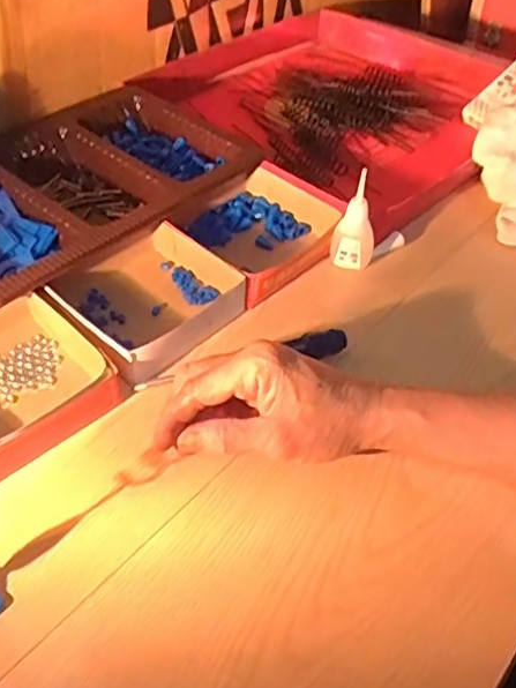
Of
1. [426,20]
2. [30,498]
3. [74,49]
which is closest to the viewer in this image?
[30,498]

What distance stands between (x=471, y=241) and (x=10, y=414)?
1.356 ft

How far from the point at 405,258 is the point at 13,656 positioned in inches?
16.70

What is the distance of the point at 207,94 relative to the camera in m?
0.742

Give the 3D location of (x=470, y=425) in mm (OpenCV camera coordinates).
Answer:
(127, 49, 384)

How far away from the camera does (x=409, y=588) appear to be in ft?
1.231

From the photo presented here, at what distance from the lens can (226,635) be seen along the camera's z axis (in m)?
0.351

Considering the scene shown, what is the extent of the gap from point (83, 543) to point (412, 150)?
51.1 centimetres

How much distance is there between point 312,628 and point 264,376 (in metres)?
0.141

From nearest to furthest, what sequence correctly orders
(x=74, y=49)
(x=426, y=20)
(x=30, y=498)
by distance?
(x=30, y=498) → (x=74, y=49) → (x=426, y=20)

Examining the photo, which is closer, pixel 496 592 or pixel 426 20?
pixel 496 592

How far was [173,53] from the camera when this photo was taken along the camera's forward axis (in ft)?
2.321

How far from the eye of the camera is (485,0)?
32.86 inches

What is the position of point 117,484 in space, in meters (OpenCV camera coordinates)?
(-0.088, 0.088, 0.410)

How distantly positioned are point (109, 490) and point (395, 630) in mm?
189

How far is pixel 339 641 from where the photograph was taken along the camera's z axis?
1.158ft

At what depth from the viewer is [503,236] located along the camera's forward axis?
0.581 m

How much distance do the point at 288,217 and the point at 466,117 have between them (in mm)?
278

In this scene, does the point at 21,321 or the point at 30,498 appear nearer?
the point at 30,498

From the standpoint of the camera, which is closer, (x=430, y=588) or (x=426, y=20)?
(x=430, y=588)

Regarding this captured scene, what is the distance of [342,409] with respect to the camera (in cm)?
38.6

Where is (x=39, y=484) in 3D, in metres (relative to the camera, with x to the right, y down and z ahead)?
(-0.137, 0.088, 0.412)

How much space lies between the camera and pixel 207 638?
34.8 cm
